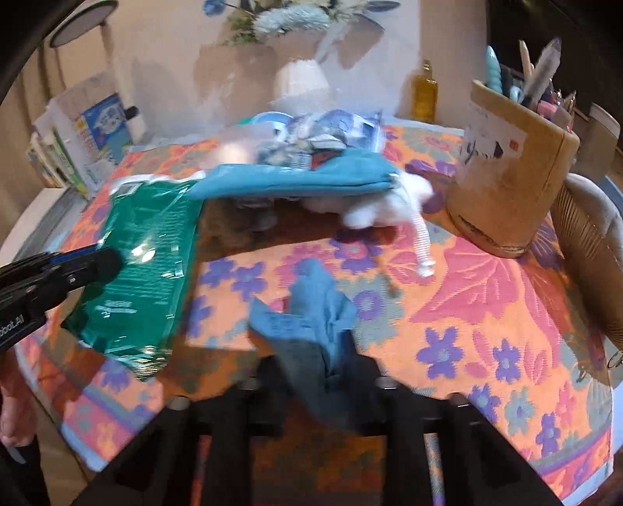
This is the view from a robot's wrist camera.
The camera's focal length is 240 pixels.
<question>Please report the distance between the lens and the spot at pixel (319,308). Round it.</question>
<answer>The spot at pixel (319,308) appears at a camera distance of 12cm.</answer>
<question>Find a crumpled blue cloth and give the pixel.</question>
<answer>(312,311)</answer>
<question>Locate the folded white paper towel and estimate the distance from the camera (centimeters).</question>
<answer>No folded white paper towel in view, so I can't say.</answer>
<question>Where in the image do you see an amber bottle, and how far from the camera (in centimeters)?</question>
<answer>(425,93), 30cm</answer>
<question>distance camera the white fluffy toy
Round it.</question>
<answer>From where the picture was taken, the white fluffy toy is about 14cm away.</answer>
